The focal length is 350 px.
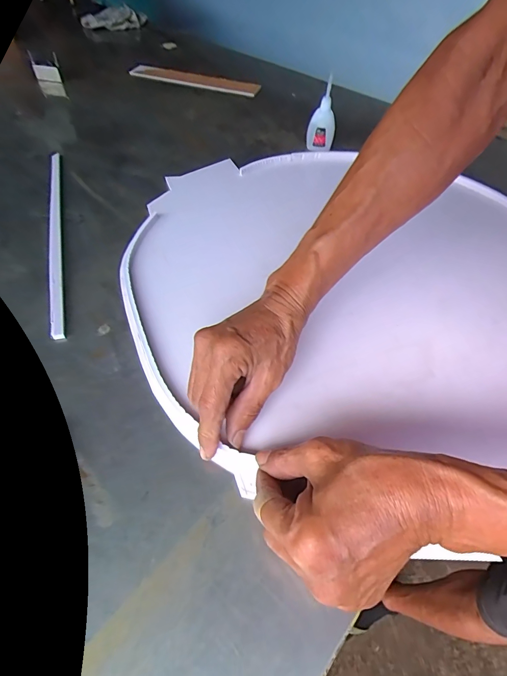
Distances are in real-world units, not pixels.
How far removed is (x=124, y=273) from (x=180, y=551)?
294 mm

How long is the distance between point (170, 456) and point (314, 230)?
22.6 cm

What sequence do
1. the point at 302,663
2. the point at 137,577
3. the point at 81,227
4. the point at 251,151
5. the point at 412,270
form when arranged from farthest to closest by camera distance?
the point at 251,151 > the point at 81,227 > the point at 412,270 > the point at 137,577 > the point at 302,663

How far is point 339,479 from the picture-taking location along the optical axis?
200 mm

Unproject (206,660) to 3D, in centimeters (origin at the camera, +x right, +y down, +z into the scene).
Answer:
(-3.0, 20.3, 21.8)

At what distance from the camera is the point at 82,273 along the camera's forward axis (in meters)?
0.417

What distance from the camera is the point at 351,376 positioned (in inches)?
13.29

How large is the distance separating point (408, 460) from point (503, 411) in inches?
7.14

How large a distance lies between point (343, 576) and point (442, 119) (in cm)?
31.4

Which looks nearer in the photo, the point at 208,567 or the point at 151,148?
the point at 208,567

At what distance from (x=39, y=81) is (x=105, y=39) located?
0.442 meters

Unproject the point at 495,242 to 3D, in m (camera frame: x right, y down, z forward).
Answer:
(0.319, -0.126, 0.459)

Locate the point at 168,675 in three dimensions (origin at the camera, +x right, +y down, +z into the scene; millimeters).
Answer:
(-53, 208, 214)

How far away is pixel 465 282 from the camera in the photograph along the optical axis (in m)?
0.431

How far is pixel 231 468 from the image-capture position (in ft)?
0.929

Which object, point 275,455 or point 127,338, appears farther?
point 127,338

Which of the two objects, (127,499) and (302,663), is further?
(127,499)

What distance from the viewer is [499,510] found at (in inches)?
7.11

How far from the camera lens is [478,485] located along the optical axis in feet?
0.613

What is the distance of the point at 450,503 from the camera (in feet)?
0.621

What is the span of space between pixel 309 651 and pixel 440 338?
0.298 m

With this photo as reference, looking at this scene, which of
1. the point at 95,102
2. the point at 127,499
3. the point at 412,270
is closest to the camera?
the point at 127,499

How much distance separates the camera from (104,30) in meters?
1.099
